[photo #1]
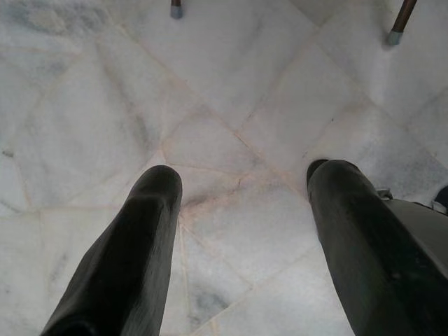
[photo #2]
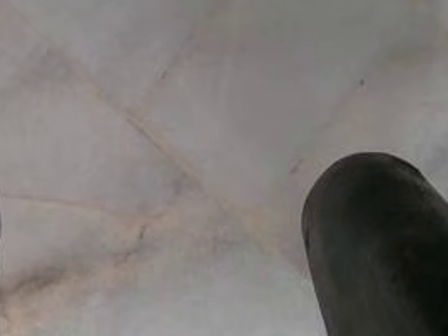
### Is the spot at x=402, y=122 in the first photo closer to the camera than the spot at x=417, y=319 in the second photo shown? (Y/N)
N.

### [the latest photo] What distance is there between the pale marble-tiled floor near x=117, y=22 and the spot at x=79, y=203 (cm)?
16.3

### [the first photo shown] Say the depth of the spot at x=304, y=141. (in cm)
58.1

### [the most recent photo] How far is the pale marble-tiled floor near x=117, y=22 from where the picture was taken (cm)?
59.2

